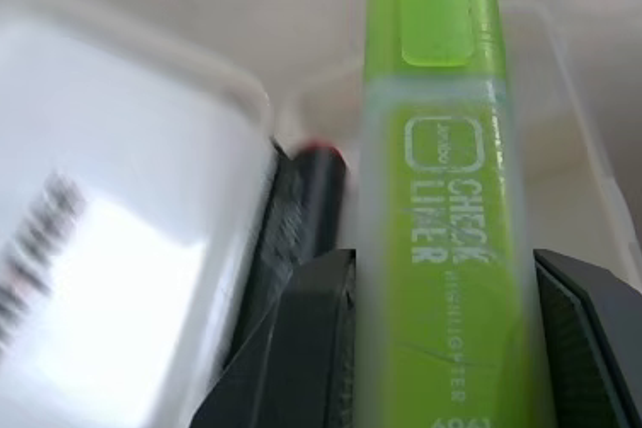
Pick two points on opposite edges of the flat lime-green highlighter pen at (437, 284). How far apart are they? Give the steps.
Actual span ≈ 2.3 cm
Opposite edges: (360, 284), (535, 284)
Apparent span = 535 - 360 = 175 px
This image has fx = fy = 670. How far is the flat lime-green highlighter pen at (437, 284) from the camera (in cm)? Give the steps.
Depth = focal length * actual span / apparent span = 670 * 2.3 / 175 = 8.8 cm
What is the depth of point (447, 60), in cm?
10.8
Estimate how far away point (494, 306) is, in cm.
8.3
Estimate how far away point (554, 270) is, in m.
0.085
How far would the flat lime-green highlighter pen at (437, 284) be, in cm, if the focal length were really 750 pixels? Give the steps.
Depth = focal length * actual span / apparent span = 750 * 2.3 / 175 = 9.9 cm
